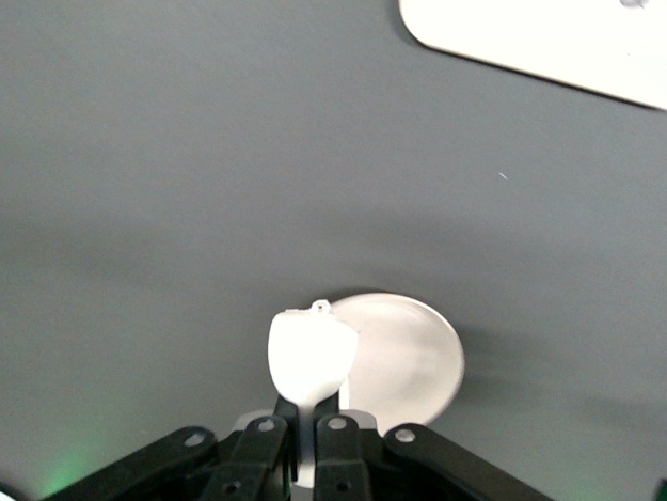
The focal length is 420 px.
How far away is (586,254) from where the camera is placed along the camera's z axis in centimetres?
44.6

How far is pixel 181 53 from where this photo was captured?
14.44 inches

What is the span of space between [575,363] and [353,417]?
471 mm

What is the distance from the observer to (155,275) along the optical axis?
441mm

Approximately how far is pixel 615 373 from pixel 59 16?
0.697 meters

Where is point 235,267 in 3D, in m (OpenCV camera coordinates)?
(-0.104, 0.018, 0.441)

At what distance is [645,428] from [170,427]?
2.031ft

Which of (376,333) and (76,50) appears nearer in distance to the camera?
(76,50)

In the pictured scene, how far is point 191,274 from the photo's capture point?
1.449 ft

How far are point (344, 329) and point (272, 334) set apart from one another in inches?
1.01

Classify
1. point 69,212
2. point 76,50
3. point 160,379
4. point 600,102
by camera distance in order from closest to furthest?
1. point 76,50
2. point 600,102
3. point 69,212
4. point 160,379

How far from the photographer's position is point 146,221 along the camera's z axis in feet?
1.378

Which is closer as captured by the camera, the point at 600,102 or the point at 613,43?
the point at 613,43

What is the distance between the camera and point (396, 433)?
11.2 centimetres

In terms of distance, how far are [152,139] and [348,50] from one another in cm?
20.0

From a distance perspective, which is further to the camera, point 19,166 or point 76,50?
point 19,166

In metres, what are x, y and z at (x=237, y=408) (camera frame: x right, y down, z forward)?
(-0.118, 0.194, 0.506)

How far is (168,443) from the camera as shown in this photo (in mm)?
111

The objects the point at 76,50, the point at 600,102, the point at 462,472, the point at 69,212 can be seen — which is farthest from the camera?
the point at 69,212

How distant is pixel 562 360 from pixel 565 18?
371mm

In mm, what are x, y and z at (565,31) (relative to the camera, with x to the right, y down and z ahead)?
(203, -192, 359)

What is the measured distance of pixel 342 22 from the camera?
0.361m

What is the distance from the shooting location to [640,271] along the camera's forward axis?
45.5 centimetres
